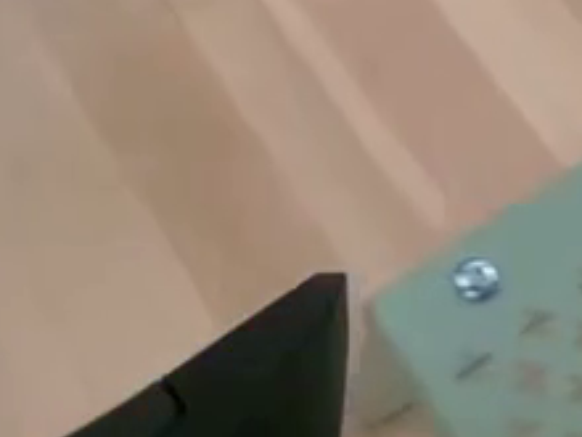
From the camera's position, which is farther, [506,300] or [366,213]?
[366,213]

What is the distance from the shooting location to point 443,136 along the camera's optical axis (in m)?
0.332

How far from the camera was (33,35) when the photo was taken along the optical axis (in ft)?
1.163

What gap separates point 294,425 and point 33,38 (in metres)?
0.304

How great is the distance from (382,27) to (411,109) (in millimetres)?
39

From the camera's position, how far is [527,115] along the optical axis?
332mm

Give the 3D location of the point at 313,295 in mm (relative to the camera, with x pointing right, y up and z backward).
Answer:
(3, -9, -99)

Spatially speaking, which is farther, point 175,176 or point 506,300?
point 175,176

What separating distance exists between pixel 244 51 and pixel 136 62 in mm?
42

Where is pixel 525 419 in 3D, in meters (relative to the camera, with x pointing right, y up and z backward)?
(0.046, -0.039, -0.166)

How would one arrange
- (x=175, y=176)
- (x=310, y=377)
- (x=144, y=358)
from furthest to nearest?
(x=175, y=176) > (x=144, y=358) > (x=310, y=377)

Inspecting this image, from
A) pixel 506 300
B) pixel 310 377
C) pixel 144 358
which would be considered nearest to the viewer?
pixel 310 377

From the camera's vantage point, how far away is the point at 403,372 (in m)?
0.172

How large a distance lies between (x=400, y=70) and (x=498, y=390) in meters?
0.197

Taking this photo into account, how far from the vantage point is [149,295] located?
1.047 feet

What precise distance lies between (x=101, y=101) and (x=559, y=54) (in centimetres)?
18.3

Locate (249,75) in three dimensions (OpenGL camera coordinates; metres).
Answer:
(-0.015, 0.057, -0.344)

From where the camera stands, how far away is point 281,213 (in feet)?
1.069

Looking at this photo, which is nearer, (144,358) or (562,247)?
(562,247)

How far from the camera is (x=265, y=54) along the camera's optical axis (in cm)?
34.7

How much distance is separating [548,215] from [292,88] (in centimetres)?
17.9

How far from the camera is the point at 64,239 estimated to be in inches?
12.89

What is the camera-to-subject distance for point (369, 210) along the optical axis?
0.324 m
